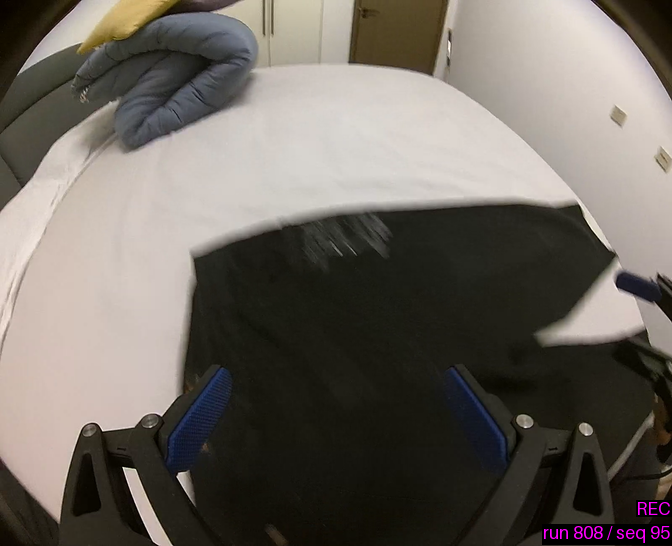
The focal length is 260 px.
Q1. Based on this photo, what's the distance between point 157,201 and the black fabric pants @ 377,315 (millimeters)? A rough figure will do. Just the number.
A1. 394

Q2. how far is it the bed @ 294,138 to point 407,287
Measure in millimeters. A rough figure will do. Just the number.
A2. 367

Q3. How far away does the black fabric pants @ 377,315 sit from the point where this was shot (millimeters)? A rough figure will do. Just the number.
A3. 239

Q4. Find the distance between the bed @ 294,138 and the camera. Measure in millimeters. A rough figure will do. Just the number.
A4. 431

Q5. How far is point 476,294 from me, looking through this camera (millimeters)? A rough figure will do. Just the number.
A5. 255

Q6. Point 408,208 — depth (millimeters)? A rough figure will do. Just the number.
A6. 329

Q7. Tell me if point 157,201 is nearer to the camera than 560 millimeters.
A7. Yes.

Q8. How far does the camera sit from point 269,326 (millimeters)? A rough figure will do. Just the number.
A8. 227

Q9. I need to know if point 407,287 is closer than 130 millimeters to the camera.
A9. No.

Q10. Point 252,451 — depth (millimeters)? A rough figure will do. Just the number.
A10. 169

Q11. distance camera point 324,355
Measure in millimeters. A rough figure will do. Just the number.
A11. 217

